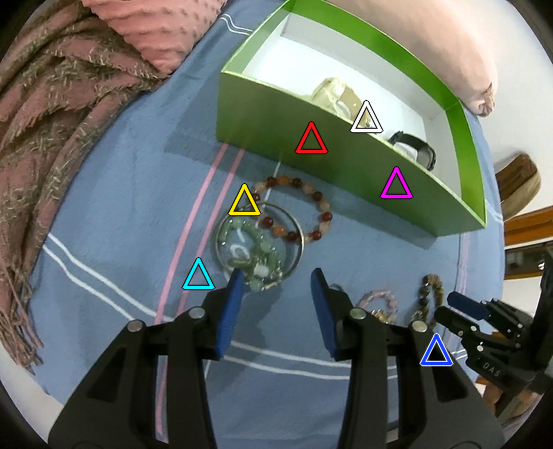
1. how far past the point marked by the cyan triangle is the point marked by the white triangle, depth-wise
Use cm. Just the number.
3.8
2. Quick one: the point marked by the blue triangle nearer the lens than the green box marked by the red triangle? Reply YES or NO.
YES
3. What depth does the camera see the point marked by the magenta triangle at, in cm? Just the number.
14.0
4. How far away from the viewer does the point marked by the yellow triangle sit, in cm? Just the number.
15.1
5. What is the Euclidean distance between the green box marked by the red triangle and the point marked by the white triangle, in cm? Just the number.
9.4
